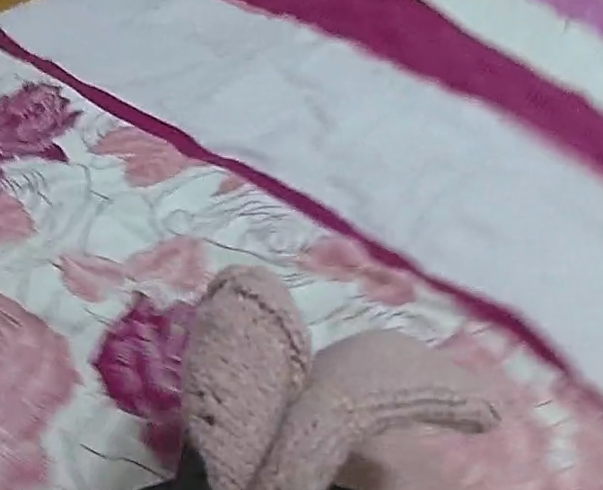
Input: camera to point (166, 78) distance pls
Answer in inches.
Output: 16.6 in
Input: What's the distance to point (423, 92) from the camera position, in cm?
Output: 46.9 cm
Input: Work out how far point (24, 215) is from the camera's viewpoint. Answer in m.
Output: 0.304 m
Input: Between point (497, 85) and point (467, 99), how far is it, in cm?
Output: 7.7 cm
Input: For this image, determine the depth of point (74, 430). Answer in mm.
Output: 230 mm
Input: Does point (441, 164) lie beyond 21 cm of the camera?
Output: yep
